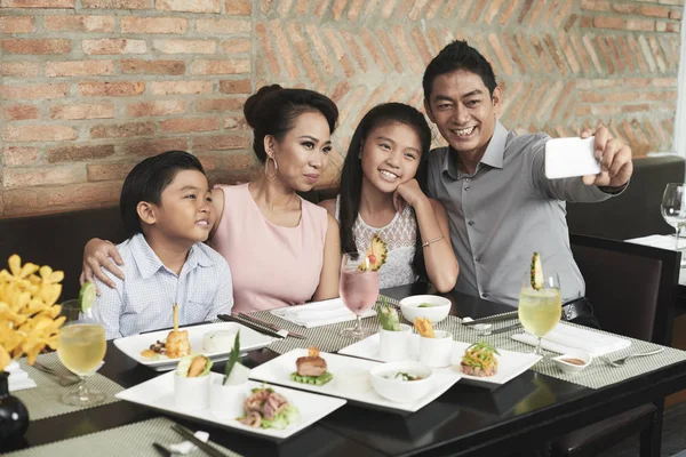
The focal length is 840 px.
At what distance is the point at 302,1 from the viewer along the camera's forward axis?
3.50 meters

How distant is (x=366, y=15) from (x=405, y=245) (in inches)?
51.4

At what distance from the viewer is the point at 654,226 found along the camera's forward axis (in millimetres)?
4547

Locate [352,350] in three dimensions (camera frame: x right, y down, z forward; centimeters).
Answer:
(2, 26, 181)

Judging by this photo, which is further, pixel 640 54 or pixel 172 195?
pixel 640 54

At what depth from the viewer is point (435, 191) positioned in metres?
3.07

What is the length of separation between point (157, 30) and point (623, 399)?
2.15 metres

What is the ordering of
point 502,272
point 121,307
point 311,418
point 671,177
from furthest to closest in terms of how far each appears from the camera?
point 671,177 → point 502,272 → point 121,307 → point 311,418

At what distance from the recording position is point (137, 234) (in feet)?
7.94

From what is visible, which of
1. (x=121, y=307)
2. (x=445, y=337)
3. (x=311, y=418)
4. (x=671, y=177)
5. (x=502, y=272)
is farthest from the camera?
(x=671, y=177)

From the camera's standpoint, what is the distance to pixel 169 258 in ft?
8.02

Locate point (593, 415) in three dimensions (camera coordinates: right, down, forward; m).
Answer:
(0.48, 0.36, 1.60)

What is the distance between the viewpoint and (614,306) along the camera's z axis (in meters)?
2.79

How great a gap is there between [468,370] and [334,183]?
208 centimetres

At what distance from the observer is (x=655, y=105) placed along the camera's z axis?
5.22 metres

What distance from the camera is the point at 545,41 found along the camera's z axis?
14.8ft

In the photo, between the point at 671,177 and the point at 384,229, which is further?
the point at 671,177

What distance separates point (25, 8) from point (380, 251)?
1569 mm

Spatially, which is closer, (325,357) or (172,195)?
(325,357)

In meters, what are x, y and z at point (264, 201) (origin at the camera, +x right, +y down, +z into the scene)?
(-0.26, -0.09, 2.79)

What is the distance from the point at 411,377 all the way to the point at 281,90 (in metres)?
1.52

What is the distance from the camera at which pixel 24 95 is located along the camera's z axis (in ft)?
9.23

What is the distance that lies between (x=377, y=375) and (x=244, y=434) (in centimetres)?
28
